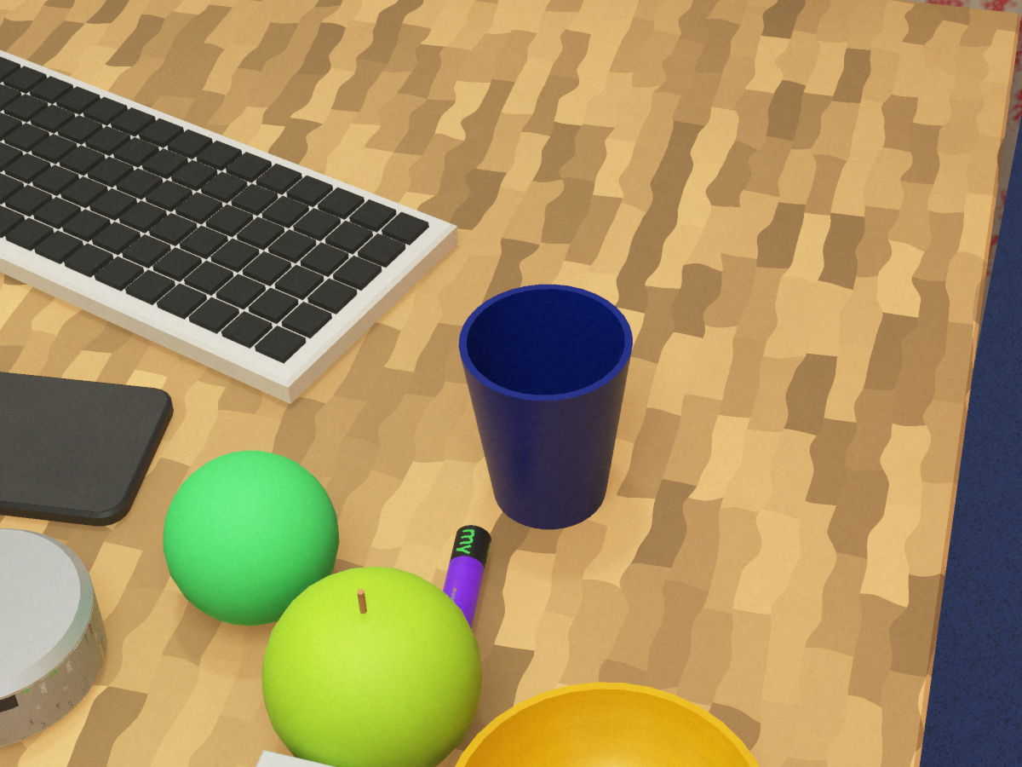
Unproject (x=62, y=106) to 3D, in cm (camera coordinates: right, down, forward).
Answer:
(-23.2, -14.3, 94.8)

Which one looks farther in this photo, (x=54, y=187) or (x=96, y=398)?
(x=54, y=187)

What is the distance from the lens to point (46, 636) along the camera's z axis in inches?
26.23

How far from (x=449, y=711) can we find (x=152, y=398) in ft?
0.798

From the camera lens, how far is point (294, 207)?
2.874 ft

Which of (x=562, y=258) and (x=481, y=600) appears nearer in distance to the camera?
(x=481, y=600)

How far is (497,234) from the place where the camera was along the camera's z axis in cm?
88.3

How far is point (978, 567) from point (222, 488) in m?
1.287

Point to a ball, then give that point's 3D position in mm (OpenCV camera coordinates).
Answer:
(249, 536), at (-95, 56, 667)

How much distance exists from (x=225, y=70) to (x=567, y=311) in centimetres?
34.9

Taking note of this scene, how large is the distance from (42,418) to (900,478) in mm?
365

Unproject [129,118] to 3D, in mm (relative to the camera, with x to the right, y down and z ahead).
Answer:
(-195, -136, 935)

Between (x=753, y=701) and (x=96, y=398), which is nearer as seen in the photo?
(x=753, y=701)

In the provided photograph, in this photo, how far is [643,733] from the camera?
648 mm

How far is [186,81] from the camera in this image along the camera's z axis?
0.988m

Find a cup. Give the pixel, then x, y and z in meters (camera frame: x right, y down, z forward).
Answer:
(553, 433), at (0.016, 0.019, 0.694)

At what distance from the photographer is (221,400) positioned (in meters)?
0.805

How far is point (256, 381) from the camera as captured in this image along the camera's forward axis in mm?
803

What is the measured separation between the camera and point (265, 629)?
710mm
